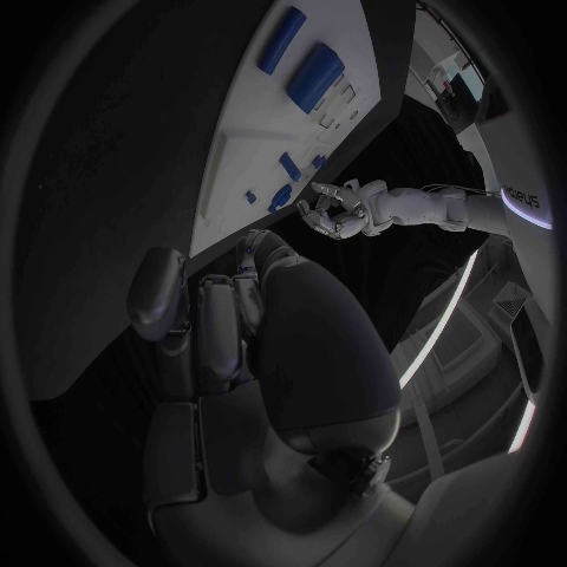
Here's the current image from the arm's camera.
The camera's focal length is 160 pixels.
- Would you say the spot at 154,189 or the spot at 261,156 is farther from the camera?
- The spot at 261,156
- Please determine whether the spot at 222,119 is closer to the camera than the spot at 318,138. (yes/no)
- Yes
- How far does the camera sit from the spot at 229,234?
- Around 33.1 centimeters
